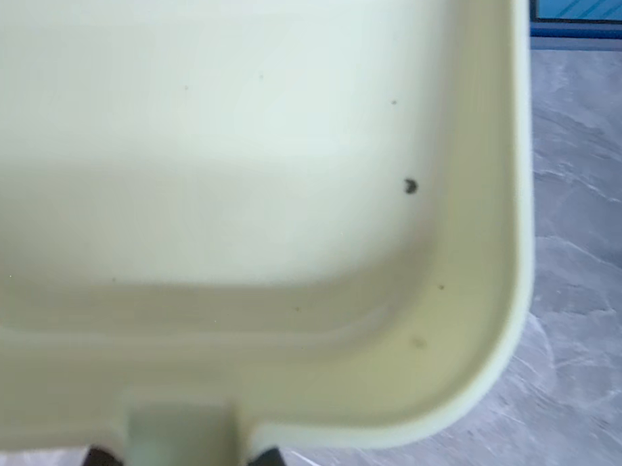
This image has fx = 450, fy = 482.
**For this photo, is pixel (243, 430) or pixel (396, 115) closer to the camera? Reply in plain English.**
Pixel (243, 430).

**Pixel (93, 37) closer than 200mm to the lens?**
Yep

**Depth to pixel (140, 114), please. Reply in plain English.**
Close to 92mm.

**How far does the camera sit from pixel (261, 448)? Reply in plain English.**
It's about 86mm away.

**Depth estimate for pixel (57, 67), please. Reply in plain English.**
I'd estimate 85mm.

